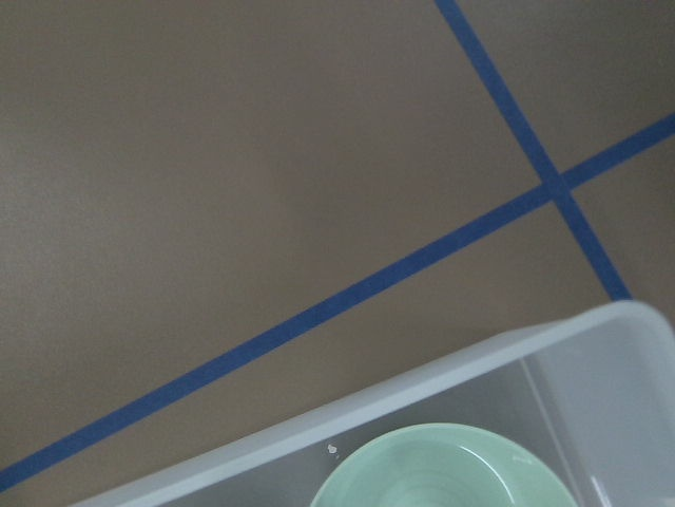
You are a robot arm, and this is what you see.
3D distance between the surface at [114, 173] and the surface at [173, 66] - 68 mm
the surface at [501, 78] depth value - 263 mm
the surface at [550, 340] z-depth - 148 mm
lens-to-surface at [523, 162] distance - 256 mm
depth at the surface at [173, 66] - 271 mm
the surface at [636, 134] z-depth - 256 mm
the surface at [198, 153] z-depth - 264 mm
